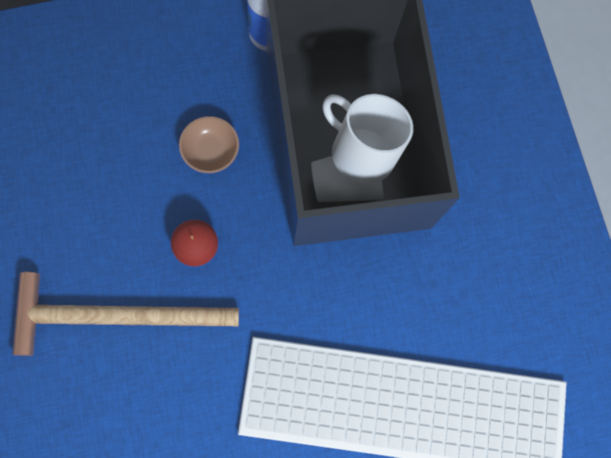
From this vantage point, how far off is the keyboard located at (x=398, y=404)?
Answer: Approximately 103.6 centimeters
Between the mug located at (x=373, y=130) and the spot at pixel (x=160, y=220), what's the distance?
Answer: Approximately 32.7 centimeters
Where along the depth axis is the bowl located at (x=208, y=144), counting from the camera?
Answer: Approximately 111.8 centimeters
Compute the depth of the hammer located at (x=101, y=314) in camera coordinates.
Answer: Approximately 103.6 centimeters
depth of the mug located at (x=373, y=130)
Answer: Approximately 103.2 centimeters
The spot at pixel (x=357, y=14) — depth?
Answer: Approximately 106.4 centimeters
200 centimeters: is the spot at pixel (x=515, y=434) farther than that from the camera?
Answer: No
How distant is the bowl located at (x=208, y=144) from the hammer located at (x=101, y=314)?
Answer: Approximately 28.5 centimeters
